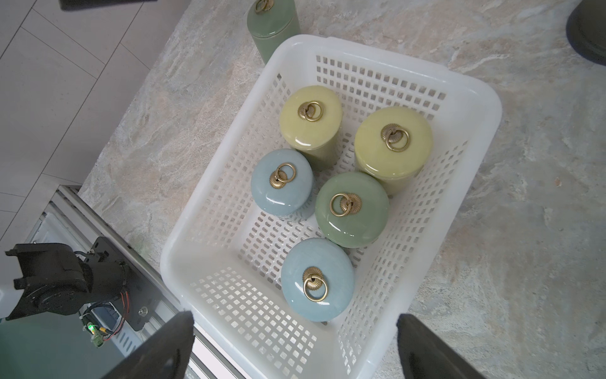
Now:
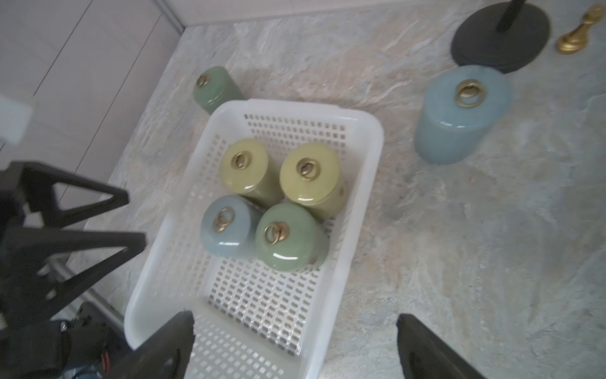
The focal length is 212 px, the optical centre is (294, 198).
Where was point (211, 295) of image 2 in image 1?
[242, 249]
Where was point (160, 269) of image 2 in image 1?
[200, 216]
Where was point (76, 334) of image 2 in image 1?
[94, 268]
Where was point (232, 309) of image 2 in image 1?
[264, 268]
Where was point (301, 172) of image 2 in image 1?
[387, 140]
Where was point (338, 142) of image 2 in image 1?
[425, 112]
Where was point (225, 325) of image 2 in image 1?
[256, 282]
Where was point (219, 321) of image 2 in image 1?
[250, 277]
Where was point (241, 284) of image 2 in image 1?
[277, 246]
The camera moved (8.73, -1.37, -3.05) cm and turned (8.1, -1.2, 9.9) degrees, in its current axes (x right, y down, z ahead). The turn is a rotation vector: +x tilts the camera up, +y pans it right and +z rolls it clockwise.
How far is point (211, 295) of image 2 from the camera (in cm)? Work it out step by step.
Same point in image 1: (242, 249)
Lens distortion: small, but non-square pixels can throw off triangulation
Estimated depth ≈ 37.9 cm
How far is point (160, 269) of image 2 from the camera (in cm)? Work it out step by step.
Same point in image 1: (200, 216)
Lens distortion: small
With the camera's turn undone = (200, 216) rotated by (-8.1, 1.2, -9.9) degrees = (210, 262)
Disparity in x = 210 - 160 = 50 px
Pixels from centre = 210 - 294 = -84 px
Depth = (focal length * move right - pixels from centre * move ahead) / disparity = (212 * 8.73 - (-84) * (-3.05)) / 50 = (1850.76 - 256.2) / 50 = 1594.56 / 50 = 31.9 cm
